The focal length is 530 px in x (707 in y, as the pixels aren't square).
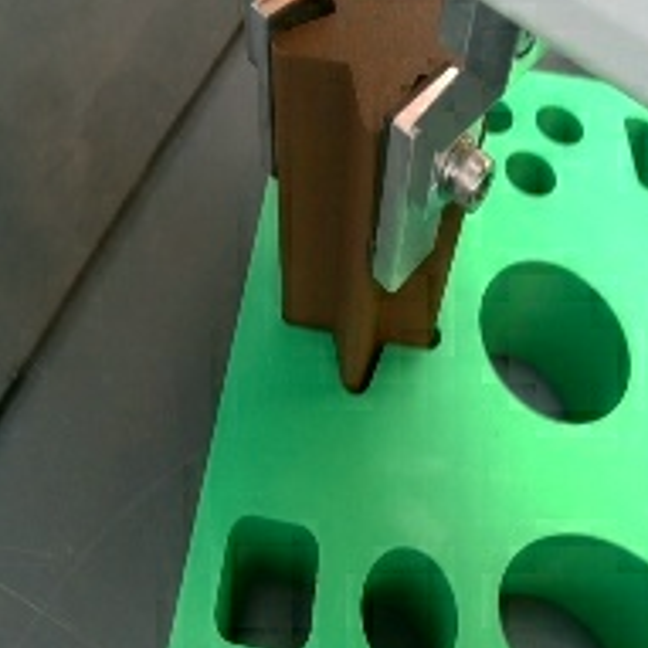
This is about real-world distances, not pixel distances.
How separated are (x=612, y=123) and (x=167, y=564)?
251 mm

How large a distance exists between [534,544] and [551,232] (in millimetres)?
102

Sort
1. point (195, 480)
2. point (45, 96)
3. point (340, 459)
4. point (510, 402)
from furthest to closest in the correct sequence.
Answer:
point (45, 96)
point (195, 480)
point (510, 402)
point (340, 459)

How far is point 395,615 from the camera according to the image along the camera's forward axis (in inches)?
7.17

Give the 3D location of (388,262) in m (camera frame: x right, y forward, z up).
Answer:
(0.016, 0.135, 0.012)

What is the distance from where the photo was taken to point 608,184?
238 millimetres

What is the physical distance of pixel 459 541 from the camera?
0.536ft

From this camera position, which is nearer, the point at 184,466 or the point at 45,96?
the point at 184,466

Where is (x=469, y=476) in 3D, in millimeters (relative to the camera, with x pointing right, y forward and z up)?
(47, 172, -37)

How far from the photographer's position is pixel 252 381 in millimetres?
177

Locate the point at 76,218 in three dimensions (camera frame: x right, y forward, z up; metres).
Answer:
(-0.125, 0.263, 0.040)

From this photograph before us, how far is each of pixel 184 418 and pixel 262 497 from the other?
8.9 centimetres

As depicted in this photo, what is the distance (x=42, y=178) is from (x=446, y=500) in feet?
0.709

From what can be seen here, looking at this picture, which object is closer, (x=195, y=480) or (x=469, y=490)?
(x=469, y=490)

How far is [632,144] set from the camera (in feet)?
0.865

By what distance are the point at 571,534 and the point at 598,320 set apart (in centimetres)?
7.6

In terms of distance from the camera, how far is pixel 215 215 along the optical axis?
0.289m

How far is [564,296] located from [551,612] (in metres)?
0.092

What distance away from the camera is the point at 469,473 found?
0.173 metres

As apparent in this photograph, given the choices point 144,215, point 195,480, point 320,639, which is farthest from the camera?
point 144,215

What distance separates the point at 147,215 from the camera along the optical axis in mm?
286

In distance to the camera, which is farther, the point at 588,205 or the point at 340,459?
the point at 588,205

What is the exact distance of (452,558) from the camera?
0.161m
